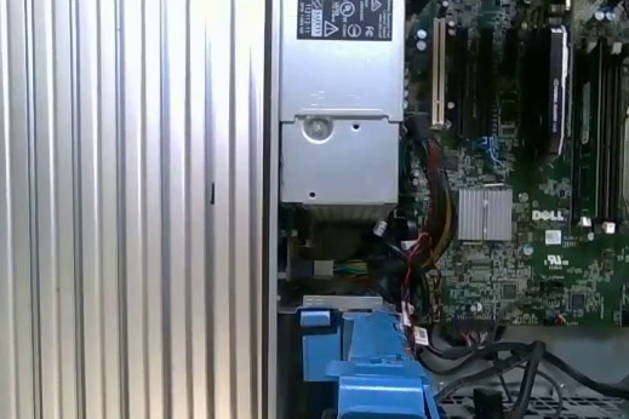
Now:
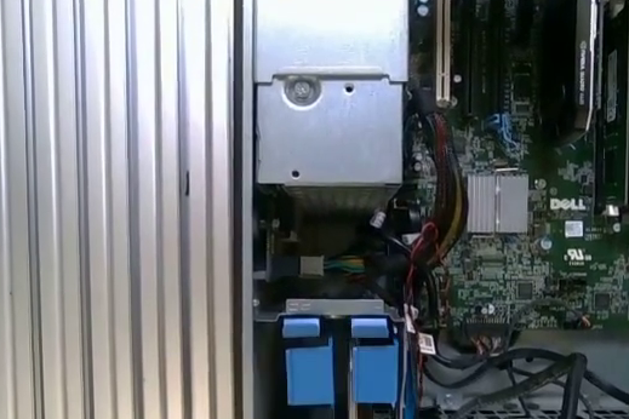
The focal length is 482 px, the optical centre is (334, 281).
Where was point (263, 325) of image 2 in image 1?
[283, 316]
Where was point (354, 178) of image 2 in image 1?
[359, 198]
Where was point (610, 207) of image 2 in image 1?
[584, 219]
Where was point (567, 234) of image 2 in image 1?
[547, 241]
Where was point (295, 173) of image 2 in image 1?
[312, 194]
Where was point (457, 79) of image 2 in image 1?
[451, 105]
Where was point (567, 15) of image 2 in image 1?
[544, 54]
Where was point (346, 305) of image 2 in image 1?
[351, 301]
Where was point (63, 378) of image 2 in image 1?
[103, 363]
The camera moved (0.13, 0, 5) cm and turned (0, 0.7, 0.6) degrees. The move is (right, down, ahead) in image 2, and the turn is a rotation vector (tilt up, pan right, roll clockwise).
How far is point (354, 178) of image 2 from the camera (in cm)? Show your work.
Same point in image 1: (359, 198)
Lens distortion: small
Corrected for the turn = (359, 198) rotated by (0, -0.7, -0.6) degrees = (352, 198)
Parallax in y = 198 − 178 = 20 px
Pixels from centre = 198 − 281 = -83 px
Depth = (focal length × move down − pixels from centre × move ahead) ÷ parallax = (482 × 0 − (-83) × 5) ÷ 20 = (0 − (-415)) ÷ 20 = 415 ÷ 20 = 20.8 cm
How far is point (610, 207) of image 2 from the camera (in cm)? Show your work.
Same point in image 1: (584, 219)
Lens distortion: small
Corrected for the turn = (584, 219) rotated by (0, -0.7, -0.6) degrees = (576, 217)
Parallax in x = 576 − 610 = -34 px
Pixels from centre = 576 − 334 = 242 px
Depth = (focal length × move right − pixels from centre × move ahead) ÷ parallax = (482 × 0.13 − 242 × 5) ÷ (-34) = (62.66 − 1210) ÷ (-34) = -1147.34 ÷ (-34) = 33.7 cm
